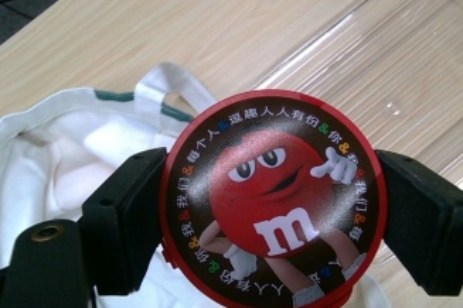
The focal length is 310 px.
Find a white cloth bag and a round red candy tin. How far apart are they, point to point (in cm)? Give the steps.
White cloth bag: pixel (60, 144), depth ~ 30.2 cm
Round red candy tin: pixel (272, 194), depth ~ 7.7 cm
Gap in the image plane ~ 19.5 cm
Depth gap = 30.2 - 7.7 = 22.5 cm
Distance = sqrt(gap in the image plane**2 + depth gap**2) = sqrt(19.5**2 + 22.5**2) = 29.8 cm
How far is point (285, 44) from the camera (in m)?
0.319
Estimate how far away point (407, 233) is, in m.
0.077
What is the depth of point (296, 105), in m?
0.081
